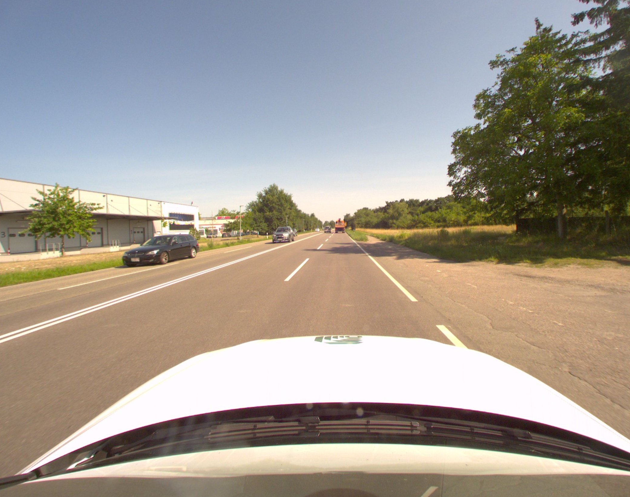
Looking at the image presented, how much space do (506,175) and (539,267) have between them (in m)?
5.83

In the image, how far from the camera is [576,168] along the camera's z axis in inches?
495

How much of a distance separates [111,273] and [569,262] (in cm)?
1769

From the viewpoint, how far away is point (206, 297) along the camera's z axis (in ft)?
22.3

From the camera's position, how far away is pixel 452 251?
15146 mm

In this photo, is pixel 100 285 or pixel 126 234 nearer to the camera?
pixel 100 285

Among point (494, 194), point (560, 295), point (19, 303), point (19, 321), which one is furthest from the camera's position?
point (494, 194)

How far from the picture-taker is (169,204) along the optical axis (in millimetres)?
66866

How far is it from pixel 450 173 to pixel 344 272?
14496mm

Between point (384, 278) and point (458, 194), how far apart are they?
13.4m

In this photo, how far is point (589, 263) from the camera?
9.53 m

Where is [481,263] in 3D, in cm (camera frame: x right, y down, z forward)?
(697, 59, 1183)

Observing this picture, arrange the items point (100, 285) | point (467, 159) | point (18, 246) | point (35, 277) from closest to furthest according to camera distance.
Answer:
1. point (100, 285)
2. point (35, 277)
3. point (467, 159)
4. point (18, 246)

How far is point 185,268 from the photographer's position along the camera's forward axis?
12276 mm

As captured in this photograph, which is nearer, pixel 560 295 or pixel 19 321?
pixel 19 321

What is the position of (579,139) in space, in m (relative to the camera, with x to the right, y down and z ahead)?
(13.09, -5.29, 13.17)

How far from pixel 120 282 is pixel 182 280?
2.32 meters

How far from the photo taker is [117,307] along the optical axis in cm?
611

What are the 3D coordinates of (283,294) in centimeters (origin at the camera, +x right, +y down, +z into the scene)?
(-70, 104, 694)

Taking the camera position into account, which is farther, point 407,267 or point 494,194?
point 494,194

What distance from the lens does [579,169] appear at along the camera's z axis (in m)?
12.4

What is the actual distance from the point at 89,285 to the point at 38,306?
9.80 feet

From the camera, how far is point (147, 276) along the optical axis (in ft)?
35.0
